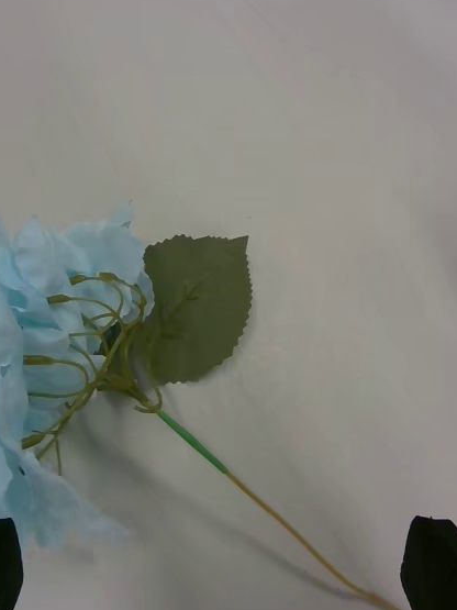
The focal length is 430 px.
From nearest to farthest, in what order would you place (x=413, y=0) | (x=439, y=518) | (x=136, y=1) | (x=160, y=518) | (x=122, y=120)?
(x=160, y=518) → (x=439, y=518) → (x=122, y=120) → (x=136, y=1) → (x=413, y=0)

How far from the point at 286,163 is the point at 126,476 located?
279mm

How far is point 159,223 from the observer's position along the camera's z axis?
0.306 meters

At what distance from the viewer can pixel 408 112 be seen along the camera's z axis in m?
0.470

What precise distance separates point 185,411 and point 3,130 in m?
0.229

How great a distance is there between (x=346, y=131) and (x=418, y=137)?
92 millimetres

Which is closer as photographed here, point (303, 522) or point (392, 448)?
point (303, 522)

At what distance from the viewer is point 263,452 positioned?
0.263m

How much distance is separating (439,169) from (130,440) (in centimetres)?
40.2

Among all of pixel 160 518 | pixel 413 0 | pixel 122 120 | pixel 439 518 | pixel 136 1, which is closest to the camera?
pixel 160 518

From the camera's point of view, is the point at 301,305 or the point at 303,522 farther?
the point at 301,305

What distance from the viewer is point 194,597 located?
0.218 metres

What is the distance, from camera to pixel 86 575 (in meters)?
0.206

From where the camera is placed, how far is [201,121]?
0.361 m

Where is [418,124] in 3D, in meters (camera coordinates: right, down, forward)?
(0.201, -0.191, 0.466)

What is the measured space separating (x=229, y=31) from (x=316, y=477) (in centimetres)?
40.9

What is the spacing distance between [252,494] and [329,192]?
0.254m

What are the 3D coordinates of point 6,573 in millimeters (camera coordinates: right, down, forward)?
(-46, 55, 84)

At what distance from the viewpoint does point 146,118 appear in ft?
1.123

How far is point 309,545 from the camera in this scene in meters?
0.249

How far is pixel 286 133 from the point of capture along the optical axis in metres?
0.389

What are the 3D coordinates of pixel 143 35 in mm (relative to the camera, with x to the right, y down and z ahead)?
(-75, -237, 380)

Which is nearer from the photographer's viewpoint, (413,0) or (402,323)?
(402,323)
